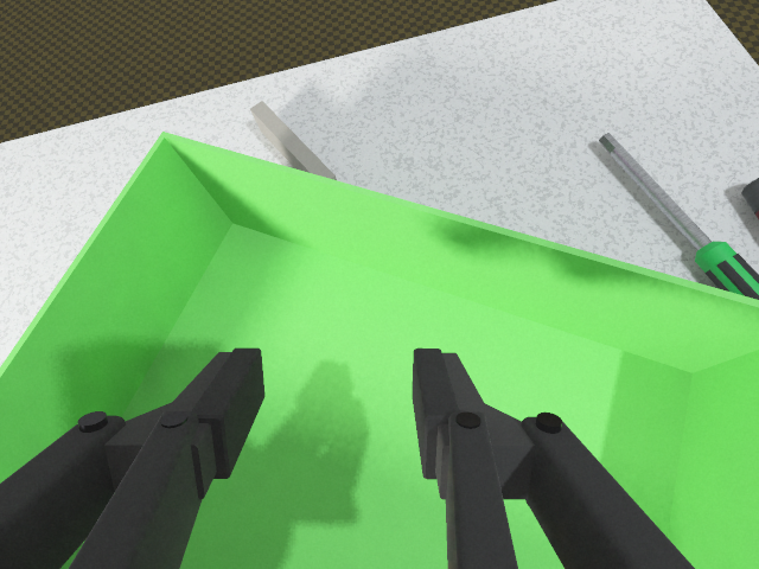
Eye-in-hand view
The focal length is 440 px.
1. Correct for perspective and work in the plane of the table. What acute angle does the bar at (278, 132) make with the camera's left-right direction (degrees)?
51
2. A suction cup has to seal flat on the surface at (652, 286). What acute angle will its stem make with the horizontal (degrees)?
0
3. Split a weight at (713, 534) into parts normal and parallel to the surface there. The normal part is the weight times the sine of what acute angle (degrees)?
0
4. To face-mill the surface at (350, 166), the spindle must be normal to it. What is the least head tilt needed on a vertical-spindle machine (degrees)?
0
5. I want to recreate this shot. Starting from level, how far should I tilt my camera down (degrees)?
67
